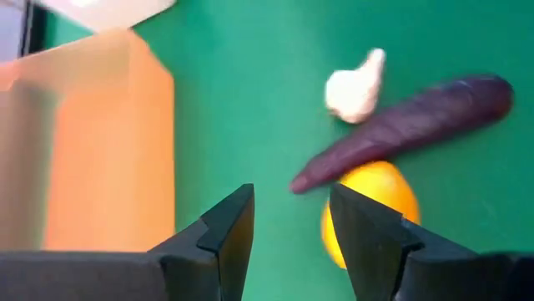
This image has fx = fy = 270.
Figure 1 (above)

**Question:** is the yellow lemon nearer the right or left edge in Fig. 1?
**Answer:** right

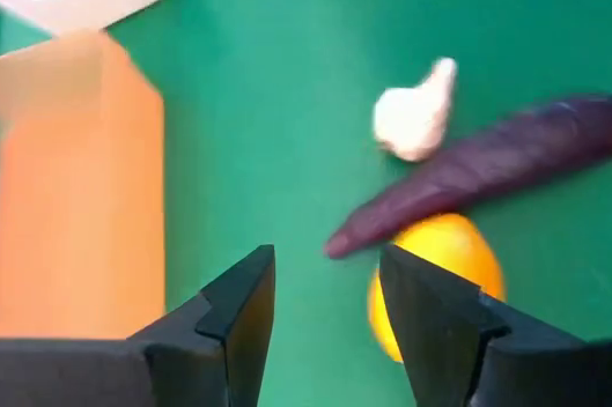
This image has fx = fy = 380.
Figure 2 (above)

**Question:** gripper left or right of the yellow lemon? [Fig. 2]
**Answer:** left

